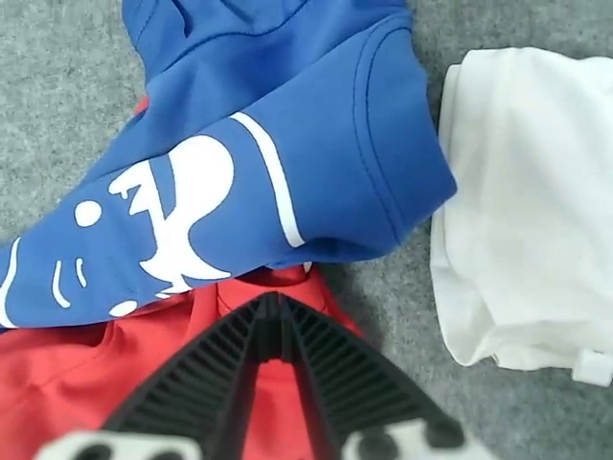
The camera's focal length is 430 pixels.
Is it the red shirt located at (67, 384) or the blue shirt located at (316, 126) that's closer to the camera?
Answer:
blue shirt
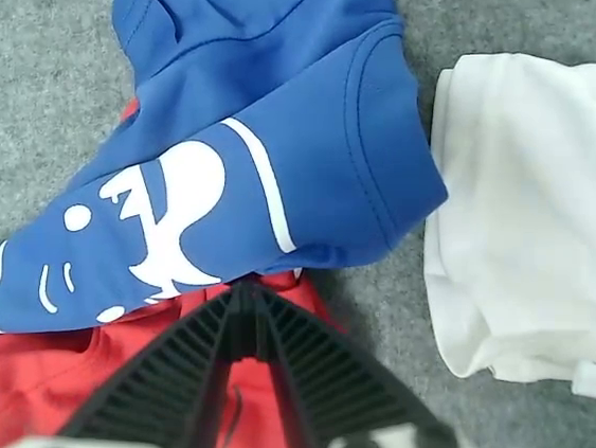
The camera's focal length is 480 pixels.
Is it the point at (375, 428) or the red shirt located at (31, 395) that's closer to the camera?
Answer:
point at (375, 428)
